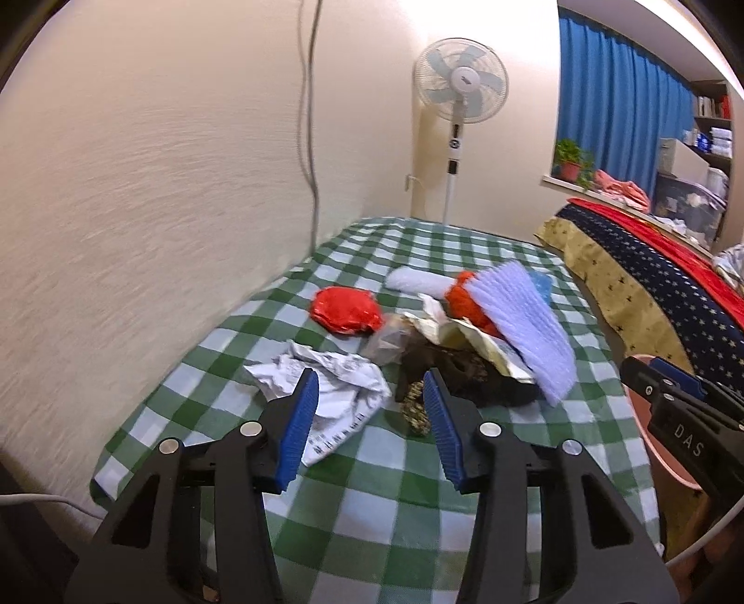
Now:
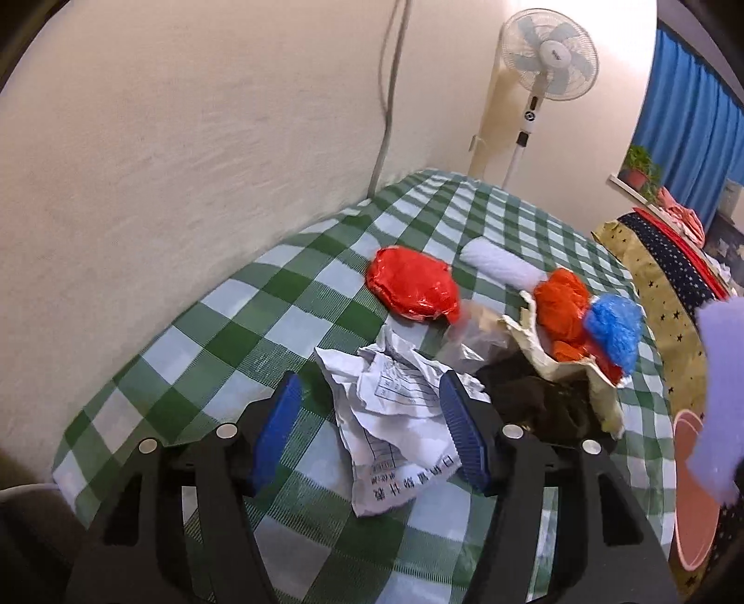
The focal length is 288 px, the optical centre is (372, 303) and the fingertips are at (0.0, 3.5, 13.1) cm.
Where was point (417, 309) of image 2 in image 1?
[348, 326]
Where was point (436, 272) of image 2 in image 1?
[360, 298]
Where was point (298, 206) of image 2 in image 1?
[257, 271]
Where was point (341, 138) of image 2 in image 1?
[279, 214]
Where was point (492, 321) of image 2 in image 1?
[398, 320]
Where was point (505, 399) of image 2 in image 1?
[407, 366]
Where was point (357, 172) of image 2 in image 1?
[299, 236]
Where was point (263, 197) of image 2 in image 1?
[231, 268]
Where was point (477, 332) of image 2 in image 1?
[389, 329]
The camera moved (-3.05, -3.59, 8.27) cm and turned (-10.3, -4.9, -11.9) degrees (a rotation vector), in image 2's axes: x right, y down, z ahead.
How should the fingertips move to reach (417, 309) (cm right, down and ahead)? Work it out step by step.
Match in image 1: (348, 326)
Lens distortion: small
With the camera's turn undone = (348, 326) rotated by (10.3, 4.9, 11.9) degrees = (374, 272)
Parallax in x = 374 - 417 = -43 px
Pixels from centre = 374 - 372 = 2 px
Depth = (focal length · move right - pixels from centre · move ahead) / parallax = (288 · (-3.05) - 2 · 8.27) / (-43) = (-878.4 - 16.54) / (-43) = -894.94 / (-43) = 20.8 cm
Right of the camera = (x - centre x) · depth / focal length = (417 - 372) · 20.8 / 288 = 3.2 cm
Down from the camera = (y - centre y) · depth / focal length = (309 - 303) · 20.8 / 288 = 0.4 cm
From the fingertips = (right, down, depth) - fingertips = (3.2, 0.4, 20.8) - (0.0, 3.5, 13.1) = (3.2, -3.1, 7.7) cm
Would the fingertips close on that exact spot? no
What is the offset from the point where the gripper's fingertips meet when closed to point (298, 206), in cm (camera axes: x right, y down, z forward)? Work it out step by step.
Match in image 1: (257, 271)
Lens distortion: small
With the camera's turn undone = (257, 271) rotated by (10.3, 4.9, 11.9) degrees = (295, 198)
Parallax in y = 198 - 206 = -8 px, too small to triangulate
Depth by eye ≈ 24.9 cm
Right of the camera ≈ -6.9 cm
Down from the camera ≈ -9.0 cm
From the fingertips = (right, down, depth) - fingertips = (-6.9, -9.0, 24.9) - (0.0, 3.5, 13.1) = (-6.9, -12.5, 11.8) cm
Would the fingertips close on that exact spot? no
